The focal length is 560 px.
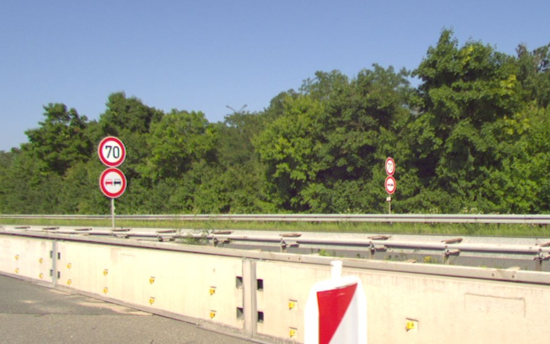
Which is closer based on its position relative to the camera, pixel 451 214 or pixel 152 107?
pixel 451 214

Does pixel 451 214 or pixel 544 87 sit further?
pixel 544 87

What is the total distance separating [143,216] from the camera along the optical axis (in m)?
41.7

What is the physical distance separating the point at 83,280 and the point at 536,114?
20.2 m

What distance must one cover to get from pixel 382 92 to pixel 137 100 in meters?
25.7

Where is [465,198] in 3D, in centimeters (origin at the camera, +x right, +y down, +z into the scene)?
(840, 111, 2379)

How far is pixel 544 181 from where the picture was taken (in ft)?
70.3

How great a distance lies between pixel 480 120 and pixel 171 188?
77.7 feet

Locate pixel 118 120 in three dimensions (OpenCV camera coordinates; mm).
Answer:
(-12502, -3983, 46594)

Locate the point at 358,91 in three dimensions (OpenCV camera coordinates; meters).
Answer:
(4.42, -4.08, 29.15)

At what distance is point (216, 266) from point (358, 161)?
22.2 m

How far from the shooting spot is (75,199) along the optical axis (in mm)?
48224

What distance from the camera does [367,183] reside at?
2834cm

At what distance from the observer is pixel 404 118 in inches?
1016

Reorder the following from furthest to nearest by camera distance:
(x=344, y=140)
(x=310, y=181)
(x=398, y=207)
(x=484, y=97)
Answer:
(x=310, y=181)
(x=344, y=140)
(x=398, y=207)
(x=484, y=97)

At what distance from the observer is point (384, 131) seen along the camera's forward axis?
26.2 metres

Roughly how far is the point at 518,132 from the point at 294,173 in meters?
14.6

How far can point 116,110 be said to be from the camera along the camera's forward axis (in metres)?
46.7

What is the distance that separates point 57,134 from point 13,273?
4800 centimetres

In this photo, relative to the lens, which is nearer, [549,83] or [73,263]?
[73,263]

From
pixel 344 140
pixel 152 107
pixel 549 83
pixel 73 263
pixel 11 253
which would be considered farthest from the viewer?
pixel 152 107

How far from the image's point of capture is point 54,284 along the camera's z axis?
10.5 meters

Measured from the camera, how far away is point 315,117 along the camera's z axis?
33.1 m
